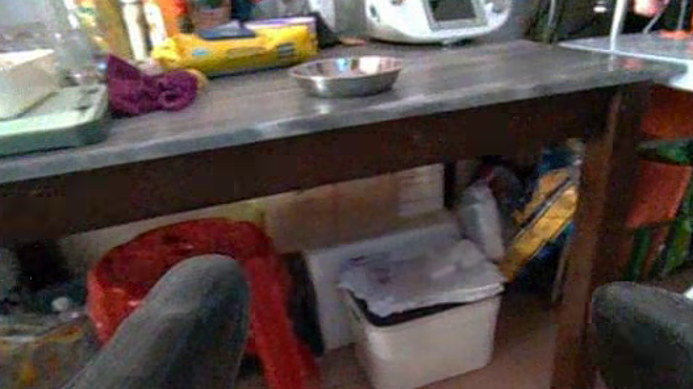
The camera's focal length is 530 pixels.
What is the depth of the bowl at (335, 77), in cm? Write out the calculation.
Actual size ~ 12.8 cm
Edge pixels: (296, 79), (397, 75)
Size in pixels = sqrt((397 - 296)**2 + (79 - 75)**2) = 101 px
Depth = focal length * actual size / size in pixels = 530 * 12.8 / 101 = 67.2 cm
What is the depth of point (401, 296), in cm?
107.1
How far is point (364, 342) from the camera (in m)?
1.115
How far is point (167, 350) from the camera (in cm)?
6.9
